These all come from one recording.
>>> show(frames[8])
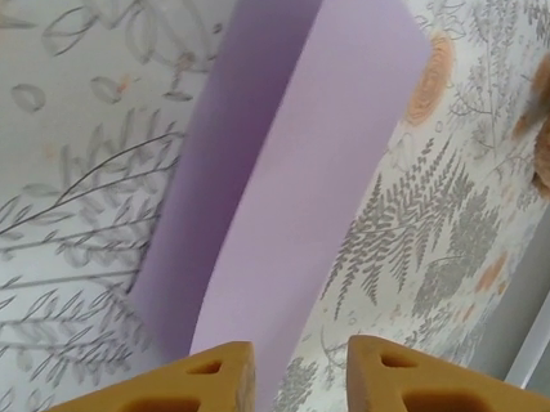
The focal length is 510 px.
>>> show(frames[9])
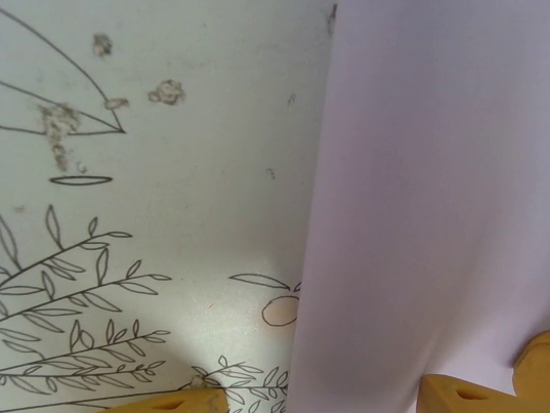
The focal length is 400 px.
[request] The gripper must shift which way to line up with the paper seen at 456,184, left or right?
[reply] right
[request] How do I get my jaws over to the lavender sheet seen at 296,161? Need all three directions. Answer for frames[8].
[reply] left 1 millimetre, up 5 millimetres, forward 81 millimetres
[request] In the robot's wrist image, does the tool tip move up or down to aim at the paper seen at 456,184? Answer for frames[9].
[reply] up
